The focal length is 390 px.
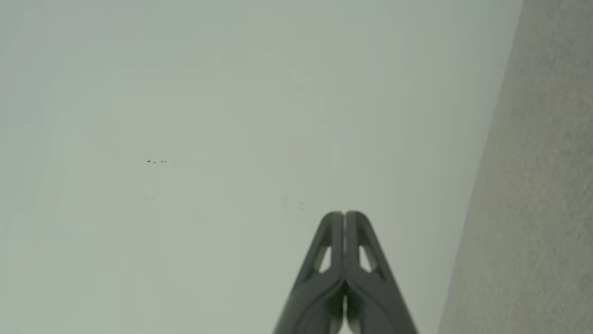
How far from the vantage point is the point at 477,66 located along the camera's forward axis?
0.543 meters

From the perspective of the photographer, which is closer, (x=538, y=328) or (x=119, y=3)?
(x=538, y=328)

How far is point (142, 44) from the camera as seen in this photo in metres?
0.599

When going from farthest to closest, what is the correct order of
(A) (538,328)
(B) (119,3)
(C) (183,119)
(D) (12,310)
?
(D) (12,310), (C) (183,119), (B) (119,3), (A) (538,328)

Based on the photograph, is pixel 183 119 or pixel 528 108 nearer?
pixel 528 108

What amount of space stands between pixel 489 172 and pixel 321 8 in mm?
330

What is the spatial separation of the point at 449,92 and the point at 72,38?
56.4 cm

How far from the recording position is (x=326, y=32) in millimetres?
553

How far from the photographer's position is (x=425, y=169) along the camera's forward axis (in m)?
0.636

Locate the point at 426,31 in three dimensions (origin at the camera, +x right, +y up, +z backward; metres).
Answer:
(0.182, 0.190, -0.533)

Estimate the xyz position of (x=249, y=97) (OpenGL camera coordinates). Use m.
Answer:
(-0.072, 0.108, -0.616)

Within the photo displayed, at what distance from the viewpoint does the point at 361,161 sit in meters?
0.644

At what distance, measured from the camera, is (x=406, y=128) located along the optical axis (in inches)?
23.88

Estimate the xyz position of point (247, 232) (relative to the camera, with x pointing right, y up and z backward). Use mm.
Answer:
(-91, -123, -721)

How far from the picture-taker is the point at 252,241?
0.725 metres

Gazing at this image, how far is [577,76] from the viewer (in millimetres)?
209

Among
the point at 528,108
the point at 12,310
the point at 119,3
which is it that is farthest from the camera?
the point at 12,310

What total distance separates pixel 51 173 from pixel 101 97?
0.193 m

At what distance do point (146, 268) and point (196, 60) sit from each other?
1.402 feet

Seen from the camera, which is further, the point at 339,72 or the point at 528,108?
the point at 339,72

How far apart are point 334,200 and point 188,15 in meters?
0.364

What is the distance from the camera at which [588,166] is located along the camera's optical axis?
0.633 feet

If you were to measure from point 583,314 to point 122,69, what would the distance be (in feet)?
2.126
